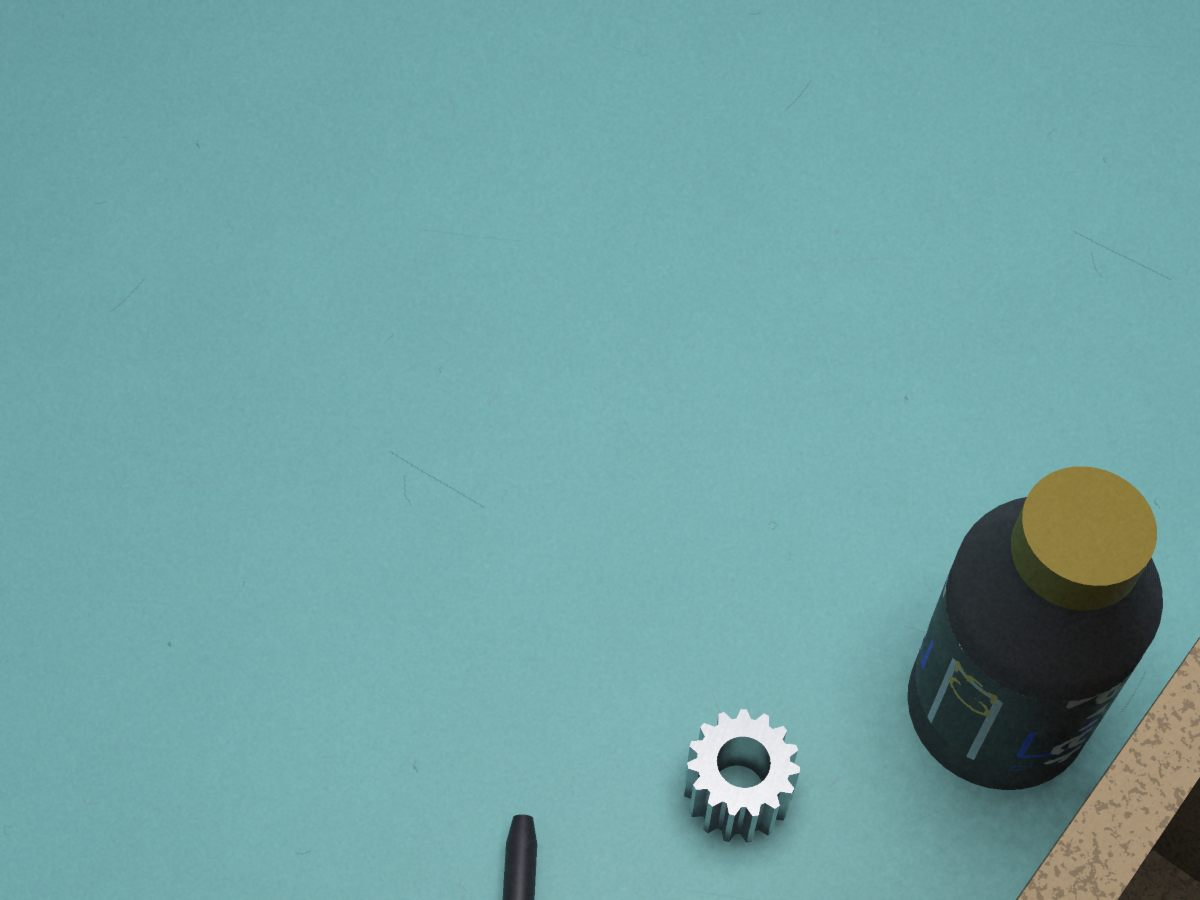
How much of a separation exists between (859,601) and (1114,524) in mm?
118

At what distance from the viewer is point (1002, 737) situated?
0.47 m

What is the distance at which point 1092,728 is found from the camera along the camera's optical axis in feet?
1.56

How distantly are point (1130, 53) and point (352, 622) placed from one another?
1.055ft

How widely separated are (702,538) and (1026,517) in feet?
0.44

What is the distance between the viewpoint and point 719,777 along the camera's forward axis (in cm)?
47.7

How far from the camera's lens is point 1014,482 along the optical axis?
54.4 cm

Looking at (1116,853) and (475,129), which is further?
(475,129)

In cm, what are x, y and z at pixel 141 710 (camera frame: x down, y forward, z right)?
(7.1, 50.8, -12.4)

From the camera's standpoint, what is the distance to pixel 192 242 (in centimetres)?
58.5

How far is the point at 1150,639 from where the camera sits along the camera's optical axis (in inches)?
17.30

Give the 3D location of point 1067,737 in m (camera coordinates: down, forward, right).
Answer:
(0.072, 0.468, 0.117)

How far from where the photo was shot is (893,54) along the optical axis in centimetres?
62.4

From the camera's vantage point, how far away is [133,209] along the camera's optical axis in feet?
1.94

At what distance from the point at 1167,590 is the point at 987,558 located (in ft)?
0.37

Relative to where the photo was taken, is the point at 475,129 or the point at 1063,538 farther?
the point at 475,129

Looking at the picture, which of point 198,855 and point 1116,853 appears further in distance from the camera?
point 198,855

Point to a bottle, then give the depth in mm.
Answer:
[1037,629], 429 mm
